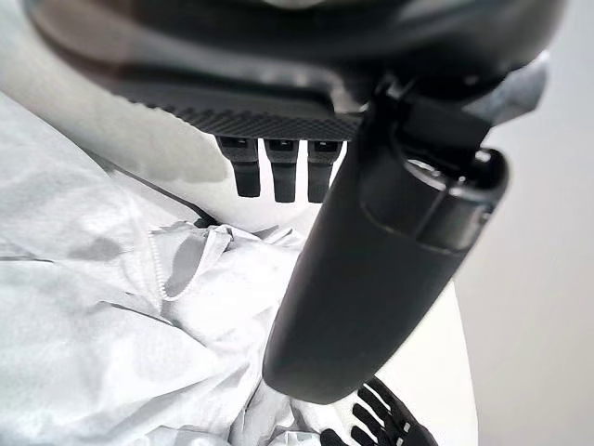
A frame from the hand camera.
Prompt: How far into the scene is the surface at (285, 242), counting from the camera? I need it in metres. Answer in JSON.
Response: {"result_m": 0.347}

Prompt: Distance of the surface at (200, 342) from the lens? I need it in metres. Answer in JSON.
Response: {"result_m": 0.247}

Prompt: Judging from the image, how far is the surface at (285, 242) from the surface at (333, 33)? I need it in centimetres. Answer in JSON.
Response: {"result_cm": 31.0}

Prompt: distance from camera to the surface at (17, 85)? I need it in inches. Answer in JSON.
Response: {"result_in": 7.2}

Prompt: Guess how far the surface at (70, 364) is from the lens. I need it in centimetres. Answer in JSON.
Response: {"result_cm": 16.9}

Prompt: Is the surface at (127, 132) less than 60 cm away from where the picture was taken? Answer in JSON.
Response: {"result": true}

